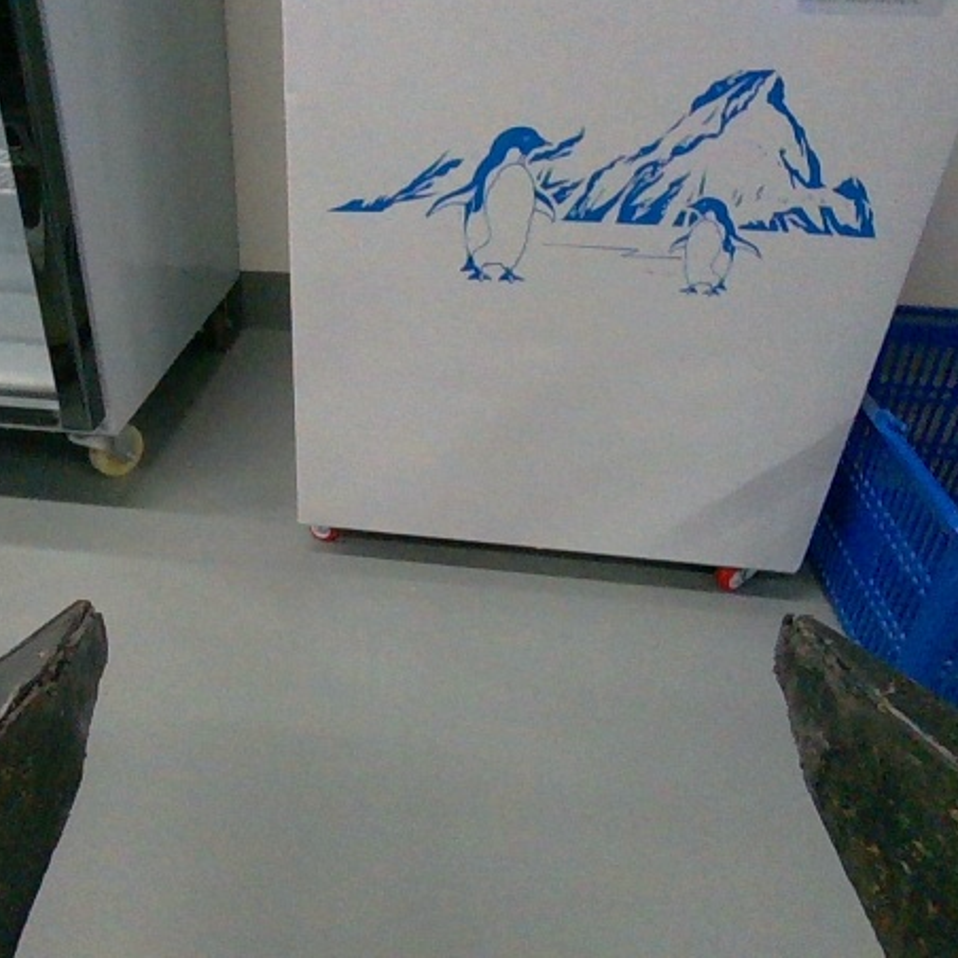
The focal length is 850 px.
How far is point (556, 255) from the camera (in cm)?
71.5
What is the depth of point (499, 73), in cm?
65.0
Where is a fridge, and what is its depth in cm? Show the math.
Location: (619, 259)
Opposite edges: (291, 256), (912, 256)
Span in the image = 912 - 291 = 621 px
True span: about 50.9 cm
Distance from the camera = focal length * true span / span in the image = 850 * 50.9 / 621 = 69.7 cm
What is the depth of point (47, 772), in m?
0.084
